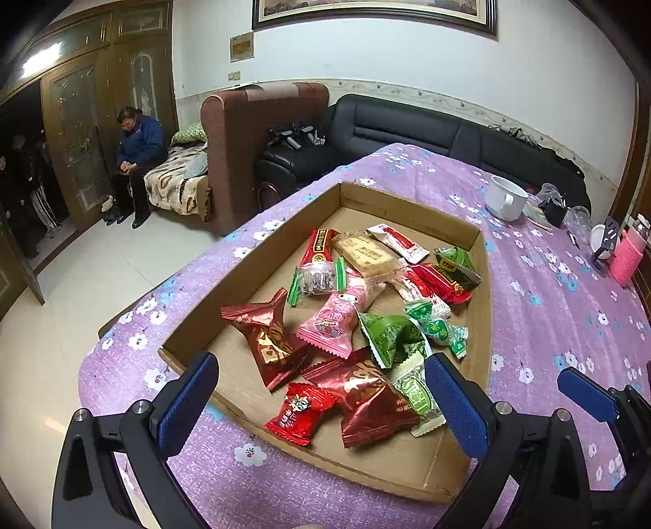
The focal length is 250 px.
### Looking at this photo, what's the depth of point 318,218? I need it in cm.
around 30.7 centimetres

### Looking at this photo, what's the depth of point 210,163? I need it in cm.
around 117.1 centimetres

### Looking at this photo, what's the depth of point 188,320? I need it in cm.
around 16.2 centimetres

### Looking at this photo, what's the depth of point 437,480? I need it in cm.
around 10.8 centimetres

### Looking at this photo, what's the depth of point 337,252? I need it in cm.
around 27.1 centimetres

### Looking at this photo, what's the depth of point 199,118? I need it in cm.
around 219.1 centimetres

